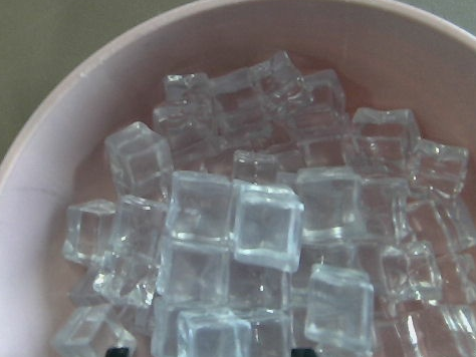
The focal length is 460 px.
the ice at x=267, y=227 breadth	23 millimetres.
